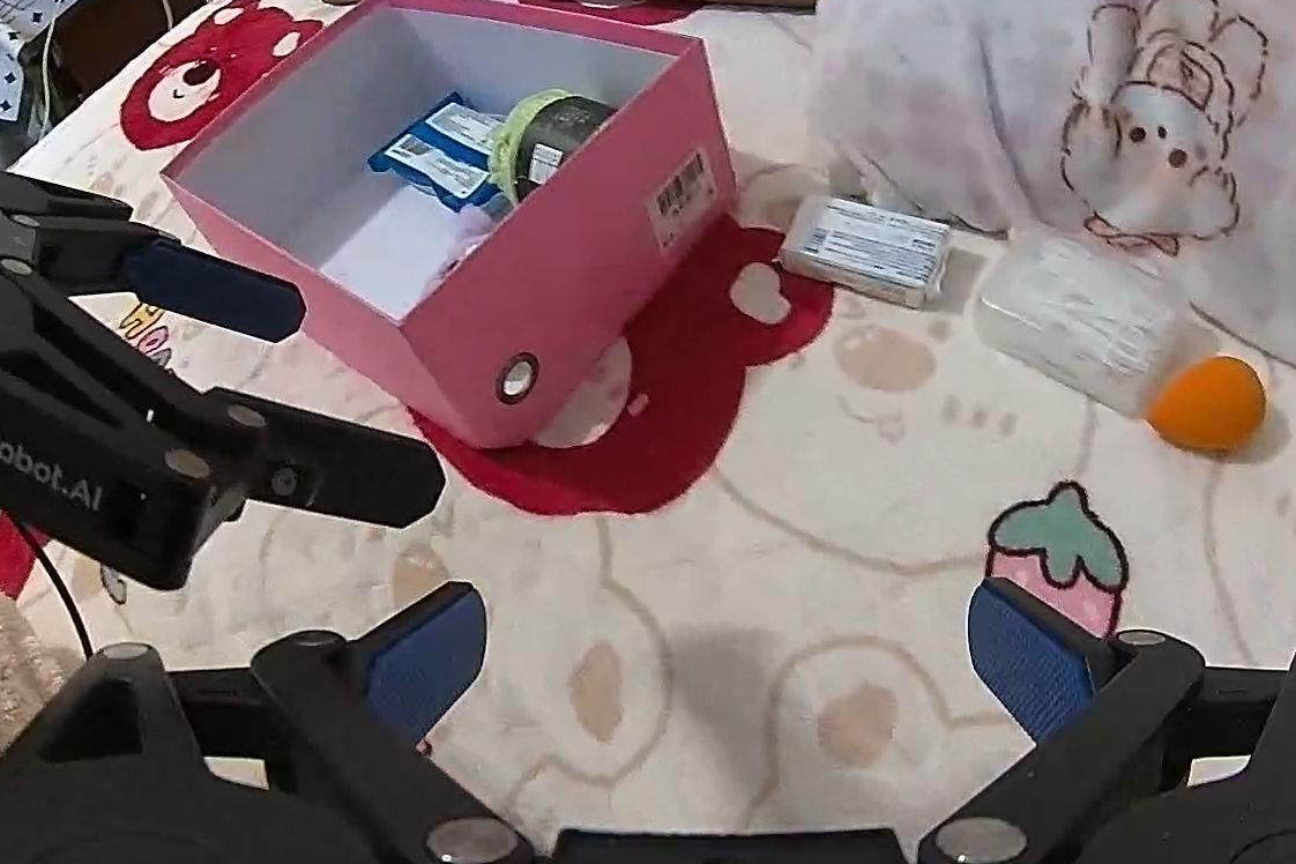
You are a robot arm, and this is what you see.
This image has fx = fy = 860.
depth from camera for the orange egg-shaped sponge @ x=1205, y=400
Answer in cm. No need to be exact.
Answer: Close to 33cm.
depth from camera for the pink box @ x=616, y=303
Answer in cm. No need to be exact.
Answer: Close to 42cm.
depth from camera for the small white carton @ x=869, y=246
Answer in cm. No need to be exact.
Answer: Close to 42cm.
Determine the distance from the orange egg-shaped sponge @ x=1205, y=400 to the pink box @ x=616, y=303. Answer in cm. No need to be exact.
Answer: Straight line: 28cm.
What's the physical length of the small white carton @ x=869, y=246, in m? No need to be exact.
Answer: Best guess, 0.08m.
